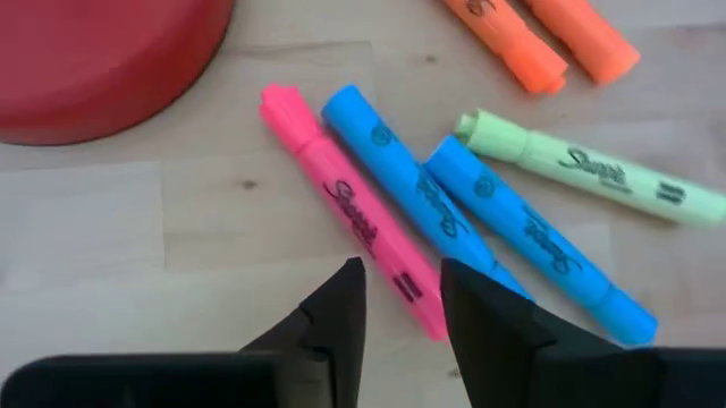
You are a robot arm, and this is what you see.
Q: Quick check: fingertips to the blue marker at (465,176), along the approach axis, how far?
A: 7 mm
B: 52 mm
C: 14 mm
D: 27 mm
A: B
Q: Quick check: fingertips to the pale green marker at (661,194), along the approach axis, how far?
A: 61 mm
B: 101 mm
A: A
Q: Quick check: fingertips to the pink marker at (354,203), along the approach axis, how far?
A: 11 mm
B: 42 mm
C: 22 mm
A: B
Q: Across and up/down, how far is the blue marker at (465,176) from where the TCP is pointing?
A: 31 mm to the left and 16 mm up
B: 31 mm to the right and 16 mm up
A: B
